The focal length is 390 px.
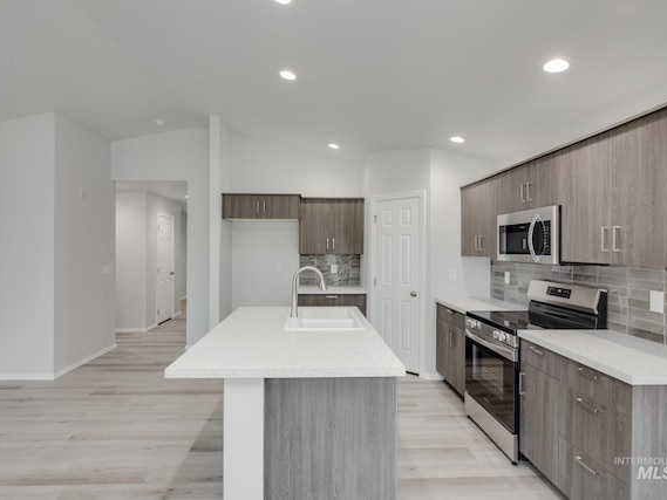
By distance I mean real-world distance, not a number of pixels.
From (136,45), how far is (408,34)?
7.20 feet

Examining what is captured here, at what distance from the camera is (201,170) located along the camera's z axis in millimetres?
5230

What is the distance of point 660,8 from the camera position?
167cm

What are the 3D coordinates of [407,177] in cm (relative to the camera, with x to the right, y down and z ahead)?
(81, -80, 429)

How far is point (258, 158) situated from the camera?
210 inches

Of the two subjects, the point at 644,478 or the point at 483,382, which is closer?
the point at 644,478

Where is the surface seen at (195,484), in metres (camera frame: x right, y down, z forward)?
(-0.83, 1.41, 2.30)

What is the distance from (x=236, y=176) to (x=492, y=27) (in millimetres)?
3973

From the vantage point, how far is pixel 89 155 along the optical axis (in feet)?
15.3

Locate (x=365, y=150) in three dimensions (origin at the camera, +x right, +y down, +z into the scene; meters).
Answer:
(0.37, -1.19, 4.63)

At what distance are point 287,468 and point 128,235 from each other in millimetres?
5814

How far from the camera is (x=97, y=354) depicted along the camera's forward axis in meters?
4.90

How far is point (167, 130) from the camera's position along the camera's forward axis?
514cm

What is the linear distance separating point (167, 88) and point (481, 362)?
12.7 feet

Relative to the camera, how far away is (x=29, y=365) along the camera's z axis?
13.1ft

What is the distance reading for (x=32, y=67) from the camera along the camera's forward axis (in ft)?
10.5

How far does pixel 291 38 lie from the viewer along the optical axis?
247 cm

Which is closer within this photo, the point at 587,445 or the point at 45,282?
the point at 587,445

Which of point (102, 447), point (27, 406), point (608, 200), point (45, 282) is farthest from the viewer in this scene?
point (45, 282)

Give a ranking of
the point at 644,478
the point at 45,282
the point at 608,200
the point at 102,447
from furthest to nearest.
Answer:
the point at 45,282, the point at 102,447, the point at 608,200, the point at 644,478

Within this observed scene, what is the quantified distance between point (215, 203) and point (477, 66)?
3.29m

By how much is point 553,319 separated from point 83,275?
488cm
